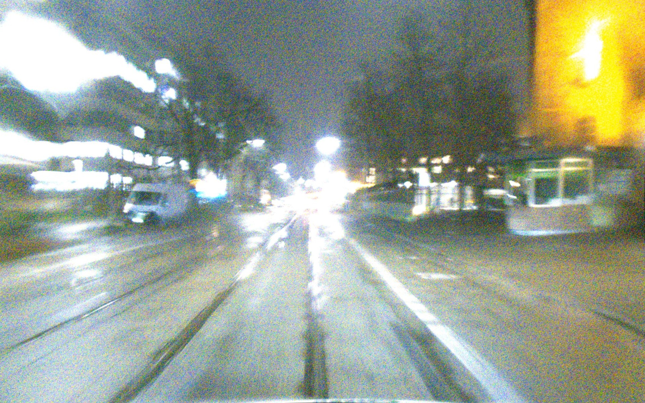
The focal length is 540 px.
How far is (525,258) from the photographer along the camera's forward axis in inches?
566

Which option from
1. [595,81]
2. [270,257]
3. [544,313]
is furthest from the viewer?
[595,81]

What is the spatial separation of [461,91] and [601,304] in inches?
1968

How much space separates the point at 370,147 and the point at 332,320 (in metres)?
49.4

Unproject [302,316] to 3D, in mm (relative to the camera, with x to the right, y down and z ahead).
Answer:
(-349, 1528, 7363)

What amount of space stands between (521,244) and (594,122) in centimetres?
827

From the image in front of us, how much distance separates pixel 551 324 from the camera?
7093 mm

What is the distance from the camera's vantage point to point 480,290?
9.53 meters

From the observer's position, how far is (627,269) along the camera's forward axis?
11.3 m

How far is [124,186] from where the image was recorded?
52.2 metres

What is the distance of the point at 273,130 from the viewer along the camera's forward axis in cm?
5953

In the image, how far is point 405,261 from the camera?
1414cm

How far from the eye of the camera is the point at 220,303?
8129 mm

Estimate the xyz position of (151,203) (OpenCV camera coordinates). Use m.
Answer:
(-9.92, 0.25, 30.53)

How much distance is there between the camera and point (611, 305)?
8034 millimetres

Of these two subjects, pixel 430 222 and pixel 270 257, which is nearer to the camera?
pixel 270 257

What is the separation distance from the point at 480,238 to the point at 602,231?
4.48 m

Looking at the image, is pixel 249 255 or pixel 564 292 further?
pixel 249 255

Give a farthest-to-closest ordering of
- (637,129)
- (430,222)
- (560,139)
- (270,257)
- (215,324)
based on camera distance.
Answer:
1. (430,222)
2. (560,139)
3. (637,129)
4. (270,257)
5. (215,324)

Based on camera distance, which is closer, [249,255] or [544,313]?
[544,313]

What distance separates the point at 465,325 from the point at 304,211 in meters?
63.2

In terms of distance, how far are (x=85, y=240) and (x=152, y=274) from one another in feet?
37.3

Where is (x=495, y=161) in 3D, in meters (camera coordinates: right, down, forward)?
(6.83, -1.43, 22.13)
